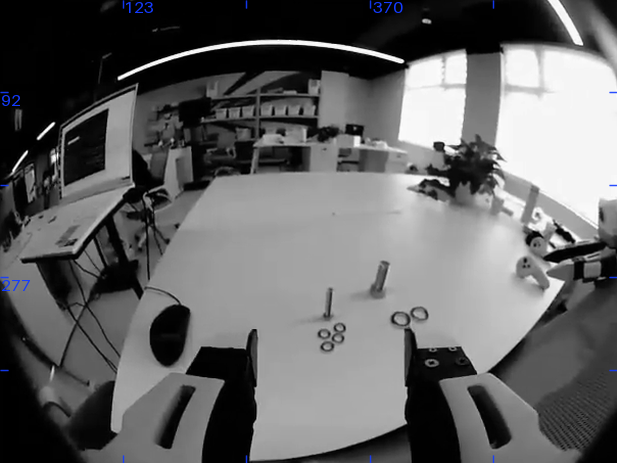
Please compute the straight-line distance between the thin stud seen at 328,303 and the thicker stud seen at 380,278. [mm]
about 111 mm
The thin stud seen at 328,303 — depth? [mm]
about 316 mm
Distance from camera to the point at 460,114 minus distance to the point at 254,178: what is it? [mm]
about 1145 mm
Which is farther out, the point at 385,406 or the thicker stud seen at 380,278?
the thicker stud seen at 380,278
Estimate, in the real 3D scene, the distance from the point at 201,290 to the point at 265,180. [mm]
about 772 mm
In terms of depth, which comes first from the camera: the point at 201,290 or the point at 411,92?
the point at 201,290
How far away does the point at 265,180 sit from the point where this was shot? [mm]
about 1051 mm
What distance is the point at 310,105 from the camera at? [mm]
about 4717 mm
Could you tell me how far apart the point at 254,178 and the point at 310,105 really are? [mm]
about 4619 mm
